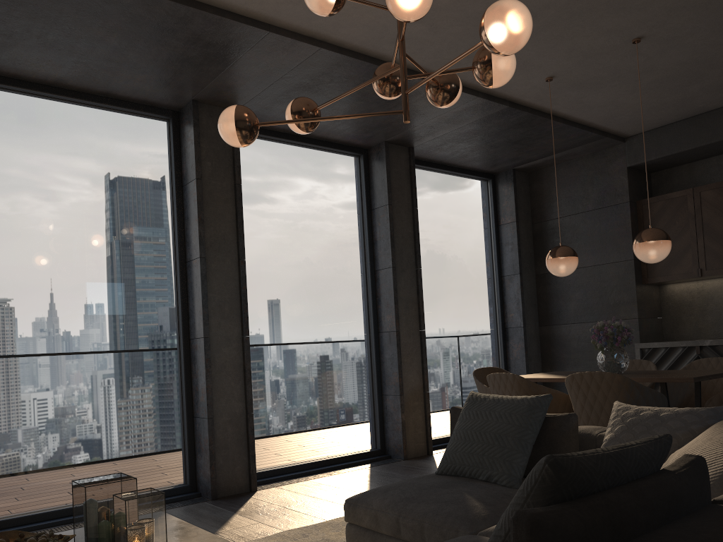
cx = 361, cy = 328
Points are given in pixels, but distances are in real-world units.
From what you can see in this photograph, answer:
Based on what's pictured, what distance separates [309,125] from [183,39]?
121cm

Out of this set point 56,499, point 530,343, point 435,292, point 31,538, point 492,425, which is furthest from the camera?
point 530,343

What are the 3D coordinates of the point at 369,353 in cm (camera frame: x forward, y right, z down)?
(599, 8, 25)

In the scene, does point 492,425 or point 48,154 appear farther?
point 48,154

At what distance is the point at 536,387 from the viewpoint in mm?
4034

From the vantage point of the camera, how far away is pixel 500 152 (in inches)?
254

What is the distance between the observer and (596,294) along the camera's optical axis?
6.67m

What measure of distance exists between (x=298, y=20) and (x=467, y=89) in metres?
1.66

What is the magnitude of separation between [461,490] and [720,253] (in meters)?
4.42

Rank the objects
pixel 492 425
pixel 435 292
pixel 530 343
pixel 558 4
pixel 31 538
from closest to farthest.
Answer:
pixel 31 538, pixel 492 425, pixel 558 4, pixel 435 292, pixel 530 343

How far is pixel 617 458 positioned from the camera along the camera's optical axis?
150 centimetres

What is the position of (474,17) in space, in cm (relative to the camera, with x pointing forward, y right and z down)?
(387, 70, -192)

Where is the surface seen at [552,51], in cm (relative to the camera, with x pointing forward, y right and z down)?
(437, 134, -194)

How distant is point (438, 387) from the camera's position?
21.5 feet

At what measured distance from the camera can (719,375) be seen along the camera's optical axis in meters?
3.85

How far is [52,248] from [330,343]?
243cm

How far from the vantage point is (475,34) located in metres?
4.08

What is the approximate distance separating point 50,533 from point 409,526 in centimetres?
147

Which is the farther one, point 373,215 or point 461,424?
point 373,215

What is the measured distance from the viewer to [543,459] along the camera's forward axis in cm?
136

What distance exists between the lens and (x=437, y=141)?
600 cm

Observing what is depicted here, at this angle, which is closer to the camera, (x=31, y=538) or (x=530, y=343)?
(x=31, y=538)

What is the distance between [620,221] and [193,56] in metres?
4.51
